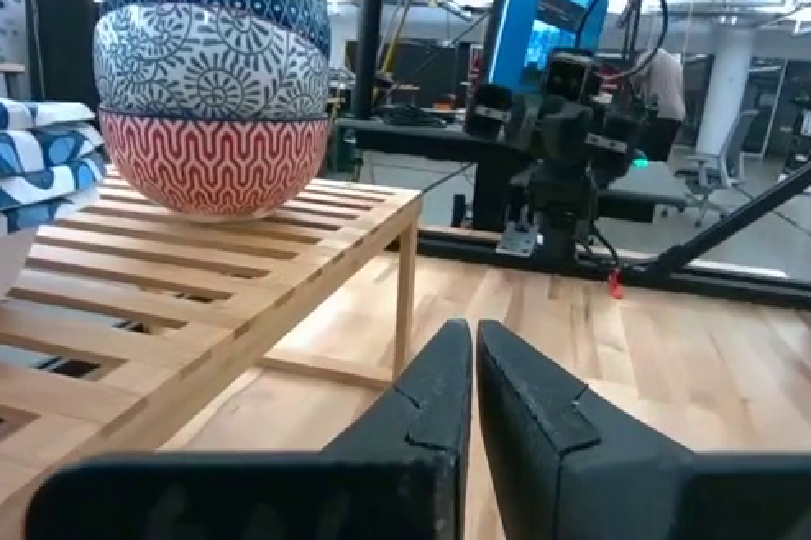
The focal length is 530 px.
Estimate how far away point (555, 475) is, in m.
0.06
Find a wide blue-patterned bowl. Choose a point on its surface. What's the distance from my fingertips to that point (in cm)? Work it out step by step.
Where the fingertips would meet: pixel (474, 343), depth ≈ 11.0 cm
Wide blue-patterned bowl: pixel (210, 53), depth ≈ 23.4 cm
Forward = object depth - fingertip depth = 23.4 - 11.0 = 12.4 cm
Right of the fingertips ≈ -10.5 cm
Down from the fingertips ≈ -10.6 cm
Straight-line distance = √(forward² + right² + down²) = √(12.4² + (-10.5)² + (-10.6)²) = 19.4 cm
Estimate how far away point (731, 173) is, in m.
4.64
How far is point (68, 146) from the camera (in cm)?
14.5
